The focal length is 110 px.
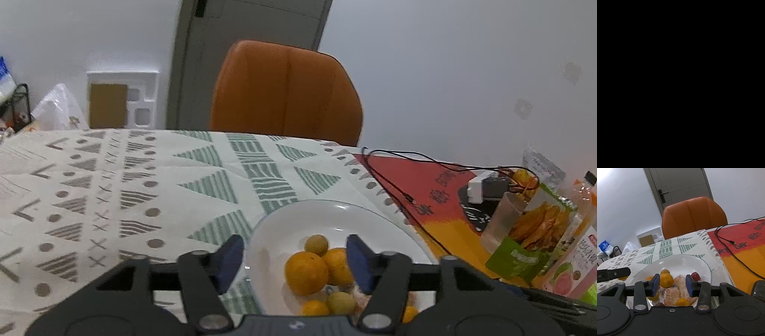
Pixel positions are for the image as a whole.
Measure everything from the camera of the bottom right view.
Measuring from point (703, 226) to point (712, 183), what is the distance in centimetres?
99.1

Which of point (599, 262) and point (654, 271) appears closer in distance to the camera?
point (654, 271)

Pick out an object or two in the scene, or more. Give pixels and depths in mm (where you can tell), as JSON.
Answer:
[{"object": "red mat", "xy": [755, 248], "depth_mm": 295}, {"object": "black cable", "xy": [731, 242]}, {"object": "red fruit", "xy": [695, 276], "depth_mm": 233}, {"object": "small yellow fruit", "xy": [681, 302], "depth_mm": 182}]

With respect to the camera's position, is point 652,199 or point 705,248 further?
point 652,199

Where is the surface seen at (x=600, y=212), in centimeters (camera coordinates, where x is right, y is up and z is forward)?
(-145.7, 72.4, 147.1)

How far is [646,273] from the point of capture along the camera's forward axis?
29.6 cm

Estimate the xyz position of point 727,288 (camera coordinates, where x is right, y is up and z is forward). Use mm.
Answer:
(40, -31, 82)

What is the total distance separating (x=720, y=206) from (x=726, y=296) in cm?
156.8

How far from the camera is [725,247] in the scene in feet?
1.159

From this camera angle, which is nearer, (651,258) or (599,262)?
(651,258)

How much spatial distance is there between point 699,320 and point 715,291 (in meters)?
0.045

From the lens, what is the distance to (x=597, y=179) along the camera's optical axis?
3.749 feet

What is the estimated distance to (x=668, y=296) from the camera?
207 millimetres

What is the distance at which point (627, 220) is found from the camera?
5.278 ft

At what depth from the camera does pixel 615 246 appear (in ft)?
5.750

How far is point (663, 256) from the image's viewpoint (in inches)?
15.88

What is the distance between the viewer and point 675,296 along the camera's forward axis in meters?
0.209

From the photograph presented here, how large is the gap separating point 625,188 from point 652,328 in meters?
1.897
